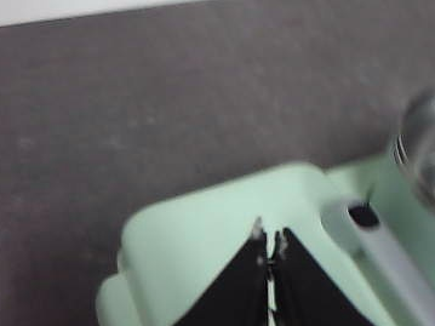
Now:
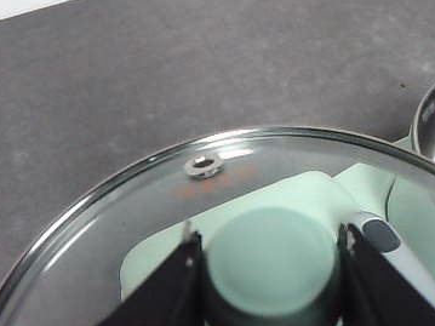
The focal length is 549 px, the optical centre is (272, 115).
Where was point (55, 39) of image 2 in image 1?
[67, 46]
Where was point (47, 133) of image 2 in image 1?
[53, 126]
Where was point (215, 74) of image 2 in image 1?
[213, 92]
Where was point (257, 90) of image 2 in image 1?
[251, 109]
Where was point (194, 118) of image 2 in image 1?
[192, 127]
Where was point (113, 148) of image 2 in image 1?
[114, 145]
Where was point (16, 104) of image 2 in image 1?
[26, 98]
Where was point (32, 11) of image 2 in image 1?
[47, 20]
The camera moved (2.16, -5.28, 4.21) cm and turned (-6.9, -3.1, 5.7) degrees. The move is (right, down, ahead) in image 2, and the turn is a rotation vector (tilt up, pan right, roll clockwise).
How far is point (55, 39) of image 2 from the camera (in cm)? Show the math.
Same point in image 1: (67, 46)
Lens distortion: small
Without the rotation = (67, 46) rotated by (6.9, 3.1, -5.7) degrees = (87, -1)
Shift in y = -1 - 39 = -40 px
Pixels from centre = -1 - 115 = -116 px
Depth = (focal length × move down - pixels from centre × move ahead) / shift = (549 × (-5.28) - (-116) × 4.21) / (-40) = (-2898.72 - (-488.36)) / (-40) = -2410.36 / (-40) = 60.3 cm
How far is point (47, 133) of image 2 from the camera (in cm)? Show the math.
Same point in image 1: (53, 126)
Lens distortion: small
Without the rotation = (53, 126) rotated by (6.9, 3.1, -5.7) degrees = (85, 80)
Shift in y = 80 - 133 = -53 px
Pixels from centre = 80 - 115 = -35 px
Depth = (focal length × move down - pixels from centre × move ahead) / shift = (549 × (-5.28) - (-35) × 4.21) / (-53) = (-2898.72 - (-147.35)) / (-53) = -2751.37 / (-53) = 51.9 cm
